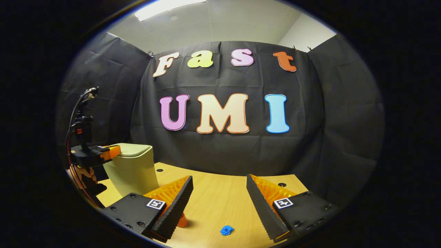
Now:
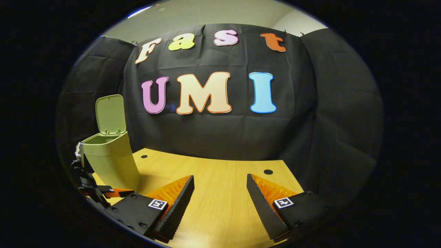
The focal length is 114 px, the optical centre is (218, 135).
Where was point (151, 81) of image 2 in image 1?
[170, 97]
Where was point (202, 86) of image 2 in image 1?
[222, 107]
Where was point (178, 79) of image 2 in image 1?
[199, 98]
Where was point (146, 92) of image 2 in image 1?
[165, 108]
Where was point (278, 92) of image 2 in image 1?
[291, 112]
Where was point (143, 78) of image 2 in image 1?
[162, 93]
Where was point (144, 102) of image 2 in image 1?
[163, 118]
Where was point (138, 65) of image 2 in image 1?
[156, 78]
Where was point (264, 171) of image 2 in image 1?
[278, 186]
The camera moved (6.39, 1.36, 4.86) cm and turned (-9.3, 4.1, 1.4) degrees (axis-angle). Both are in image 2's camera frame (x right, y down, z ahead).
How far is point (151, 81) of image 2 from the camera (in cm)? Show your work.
Match in image 1: (170, 97)
Lens distortion: too large to triangulate
Depth ≈ 64.1 cm
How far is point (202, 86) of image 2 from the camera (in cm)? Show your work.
Match in image 1: (222, 107)
Lens distortion: too large to triangulate
Depth ≈ 60.1 cm
